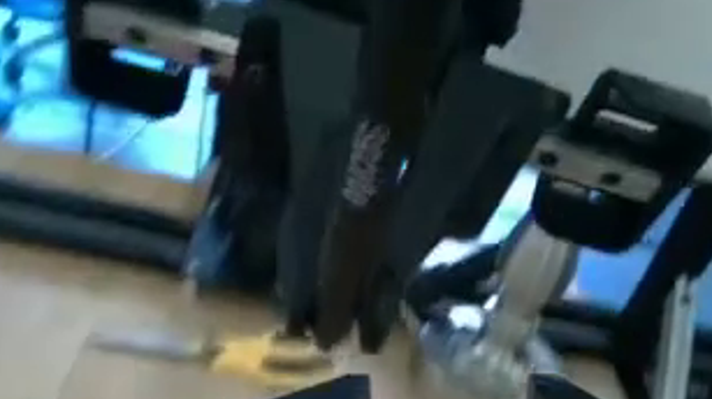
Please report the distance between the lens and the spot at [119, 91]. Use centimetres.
That's 23.0 centimetres.

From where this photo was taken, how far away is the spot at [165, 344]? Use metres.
0.590 metres.

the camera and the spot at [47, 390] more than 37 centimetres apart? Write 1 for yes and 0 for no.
1

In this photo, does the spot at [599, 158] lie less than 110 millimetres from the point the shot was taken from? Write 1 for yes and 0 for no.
0

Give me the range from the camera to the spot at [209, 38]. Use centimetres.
Looks like 21.2 centimetres.

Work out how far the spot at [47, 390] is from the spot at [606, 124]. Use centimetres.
Estimated: 44.5 centimetres.

